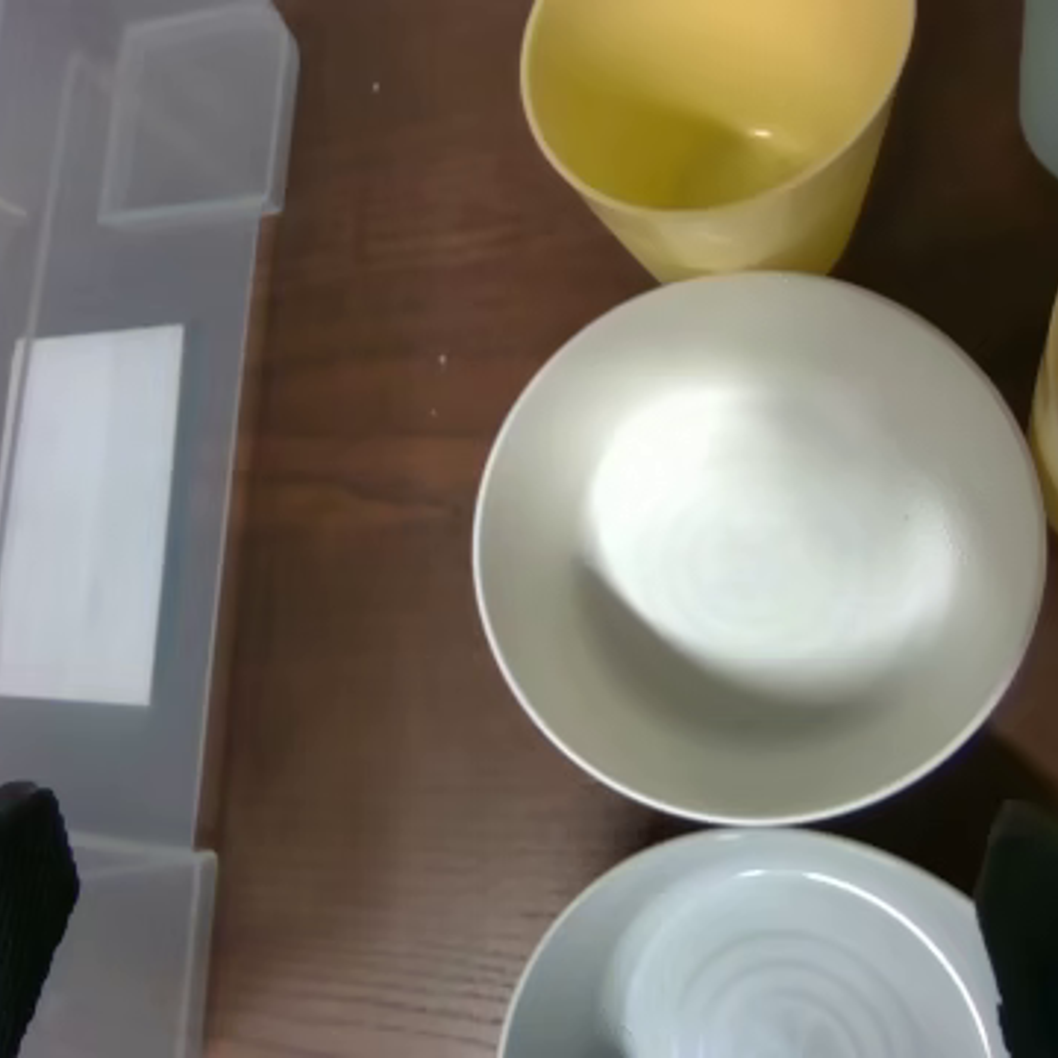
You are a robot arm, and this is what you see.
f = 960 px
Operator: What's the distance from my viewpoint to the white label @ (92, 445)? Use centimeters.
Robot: The white label @ (92, 445) lies at roughly 31.9 cm from the camera.
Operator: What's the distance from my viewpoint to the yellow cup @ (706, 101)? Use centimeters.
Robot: The yellow cup @ (706, 101) lies at roughly 24.9 cm from the camera.
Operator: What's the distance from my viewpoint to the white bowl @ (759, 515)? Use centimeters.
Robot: The white bowl @ (759, 515) lies at roughly 24.5 cm from the camera.
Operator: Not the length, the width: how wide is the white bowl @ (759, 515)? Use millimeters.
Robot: To grasp the white bowl @ (759, 515), the gripper must open about 118 mm.
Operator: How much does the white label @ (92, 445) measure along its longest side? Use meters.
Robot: The maximum extent of the white label @ (92, 445) is roughly 0.122 m.
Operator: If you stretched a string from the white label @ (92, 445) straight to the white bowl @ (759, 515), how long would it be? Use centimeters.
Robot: A string stretched from the white label @ (92, 445) to the white bowl @ (759, 515) would measure 21.9 cm.
